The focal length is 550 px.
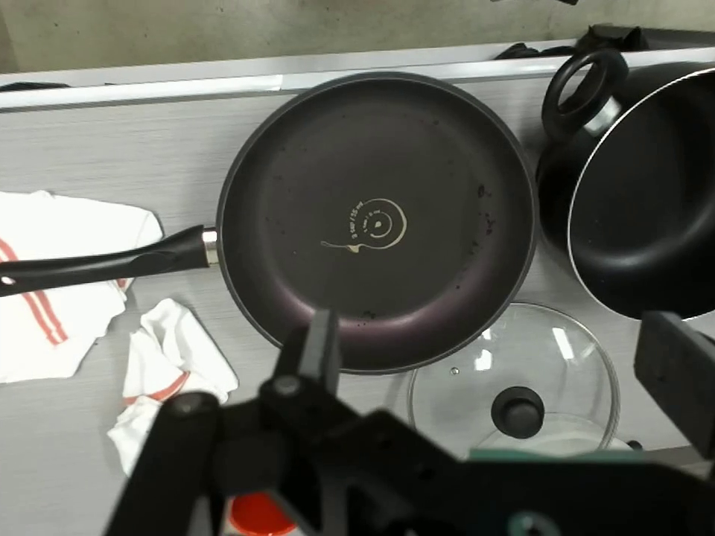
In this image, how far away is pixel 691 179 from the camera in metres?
0.58

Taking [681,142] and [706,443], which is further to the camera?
[681,142]

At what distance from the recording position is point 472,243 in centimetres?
59.0

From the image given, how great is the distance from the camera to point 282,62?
128.3 cm

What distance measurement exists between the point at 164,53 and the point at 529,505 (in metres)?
1.45

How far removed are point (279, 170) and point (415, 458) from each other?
47.8 cm

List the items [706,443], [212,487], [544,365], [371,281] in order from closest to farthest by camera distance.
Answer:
[212,487], [706,443], [371,281], [544,365]

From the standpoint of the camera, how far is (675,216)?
60.1 cm

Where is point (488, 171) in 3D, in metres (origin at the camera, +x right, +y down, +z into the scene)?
(0.133, -0.098, 0.548)

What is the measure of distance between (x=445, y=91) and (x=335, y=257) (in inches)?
8.06

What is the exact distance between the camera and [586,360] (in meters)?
0.67

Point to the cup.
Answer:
(259,516)

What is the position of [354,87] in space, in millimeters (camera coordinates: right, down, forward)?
(-3, -161, 489)

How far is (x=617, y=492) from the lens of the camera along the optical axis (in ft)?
0.29

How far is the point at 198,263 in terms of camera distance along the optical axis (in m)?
0.53

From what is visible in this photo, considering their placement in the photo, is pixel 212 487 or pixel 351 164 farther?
pixel 351 164

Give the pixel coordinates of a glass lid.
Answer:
(554, 365)

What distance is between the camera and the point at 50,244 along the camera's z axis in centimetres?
55.6

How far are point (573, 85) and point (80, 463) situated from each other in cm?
70.0
